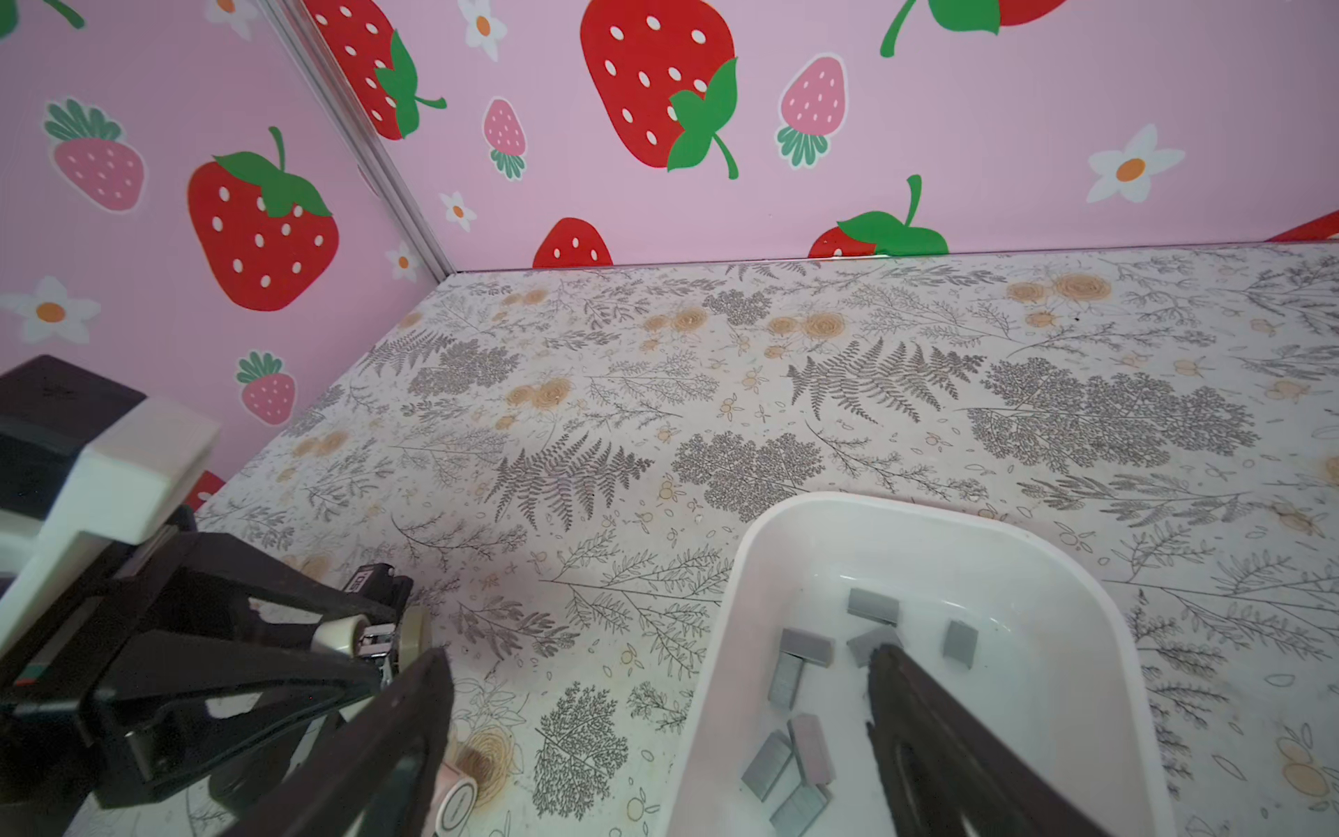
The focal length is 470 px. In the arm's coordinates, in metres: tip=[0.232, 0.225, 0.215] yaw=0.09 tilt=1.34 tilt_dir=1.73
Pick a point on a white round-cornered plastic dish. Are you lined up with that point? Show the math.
White round-cornered plastic dish: at (714, 651)
Where the gripper would land if it went straight down: below the picture
Error right in the picture: about -0.009 m
Error up in the picture: about 0.060 m
Picture right, in the arm's axes = (cos(yaw), sin(yaw)) = (cos(0.09), sin(0.09)) = (0.996, 0.090)
Picture up, in the arm's axes = (-sin(yaw), cos(yaw)) = (-0.090, 0.996)
Move = error right * picture right + error up * picture up = -0.009 * (0.996, 0.090) + 0.060 * (-0.090, 0.996) = (-0.014, 0.059) m
Target = tip + move = (0.232, 0.225) + (-0.014, 0.059) = (0.218, 0.284) m
Distance to move = sqrt((-0.014)^2 + 0.059^2) = 0.061 m
Lined up (within 0.02 m)? 0.061 >= 0.02, so no
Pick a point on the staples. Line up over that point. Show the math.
Staples: at (806, 647)
Where the gripper would land if it went straight down: below the picture
Error right in the picture: about 0.035 m
Error up in the picture: about 0.081 m
Picture right, in the arm's axes = (cos(yaw), sin(yaw)) = (cos(0.09), sin(0.09)) = (0.996, 0.090)
Picture up, in the arm's axes = (-sin(yaw), cos(yaw)) = (-0.090, 0.996)
Move = error right * picture right + error up * picture up = 0.035 * (0.996, 0.090) + 0.081 * (-0.090, 0.996) = (0.028, 0.084) m
Target = tip + move = (0.232, 0.225) + (0.028, 0.084) = (0.260, 0.309) m
Distance to move = sqrt(0.028^2 + 0.084^2) = 0.089 m
Lined up before the move (within 0.02 m)? 0.089 >= 0.02, so no
